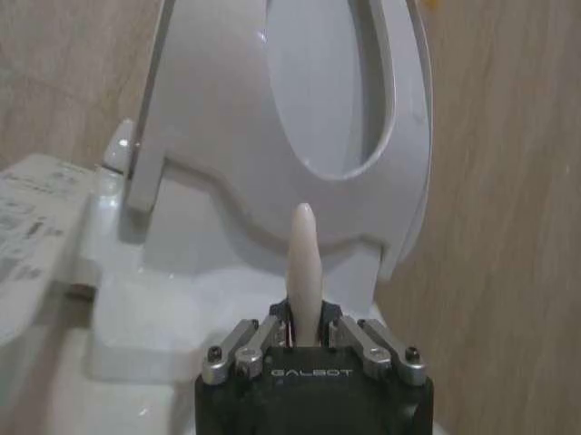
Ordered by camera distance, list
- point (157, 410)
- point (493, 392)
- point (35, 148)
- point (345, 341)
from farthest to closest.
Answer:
point (493, 392), point (35, 148), point (157, 410), point (345, 341)

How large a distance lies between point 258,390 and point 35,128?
54.9 centimetres

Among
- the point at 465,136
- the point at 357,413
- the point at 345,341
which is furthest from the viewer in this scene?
the point at 465,136

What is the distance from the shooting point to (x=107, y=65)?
1.682 ft

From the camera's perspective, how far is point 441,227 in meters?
0.724

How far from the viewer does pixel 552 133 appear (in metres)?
0.572

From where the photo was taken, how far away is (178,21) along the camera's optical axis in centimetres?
25.8

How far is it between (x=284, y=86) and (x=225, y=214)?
0.155 meters

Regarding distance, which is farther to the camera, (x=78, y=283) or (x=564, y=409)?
(x=564, y=409)

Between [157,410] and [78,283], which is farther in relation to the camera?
[78,283]

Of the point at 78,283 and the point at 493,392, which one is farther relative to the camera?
the point at 493,392

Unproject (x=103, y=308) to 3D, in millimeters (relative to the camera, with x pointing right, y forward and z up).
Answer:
(-164, 256, -58)

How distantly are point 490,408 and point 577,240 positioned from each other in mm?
281

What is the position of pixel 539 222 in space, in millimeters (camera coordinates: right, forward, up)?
(482, 561, -3)

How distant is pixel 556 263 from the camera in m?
0.528

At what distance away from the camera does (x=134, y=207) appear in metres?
0.288

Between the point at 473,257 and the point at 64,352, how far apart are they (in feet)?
2.363

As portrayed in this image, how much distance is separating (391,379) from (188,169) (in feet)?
0.781

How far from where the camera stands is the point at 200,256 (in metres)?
0.302

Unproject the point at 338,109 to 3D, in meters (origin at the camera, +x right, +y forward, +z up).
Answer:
(0.070, 0.439, 0.125)

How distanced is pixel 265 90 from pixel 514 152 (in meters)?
0.597

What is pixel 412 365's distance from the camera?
117mm

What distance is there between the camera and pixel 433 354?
0.676 metres
